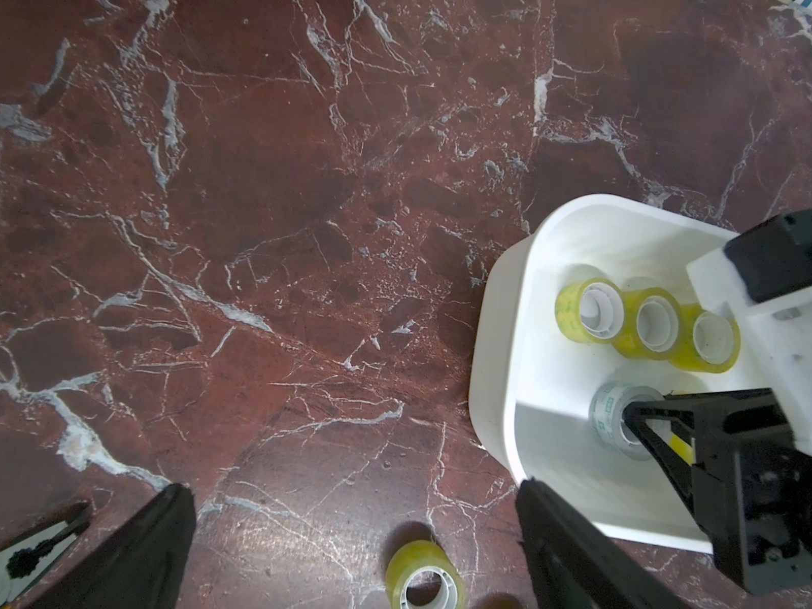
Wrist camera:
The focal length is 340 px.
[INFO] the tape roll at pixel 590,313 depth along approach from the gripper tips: 6.1 inches
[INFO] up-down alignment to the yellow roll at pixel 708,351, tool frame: 2.1 inches down
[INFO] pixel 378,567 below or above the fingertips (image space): below
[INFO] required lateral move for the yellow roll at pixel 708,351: right
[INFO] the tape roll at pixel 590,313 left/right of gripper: right
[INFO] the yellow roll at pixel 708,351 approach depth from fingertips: 5.6 inches
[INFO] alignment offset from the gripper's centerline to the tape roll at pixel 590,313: 6.7 inches right, 1.2 inches down
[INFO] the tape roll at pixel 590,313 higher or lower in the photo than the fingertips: higher
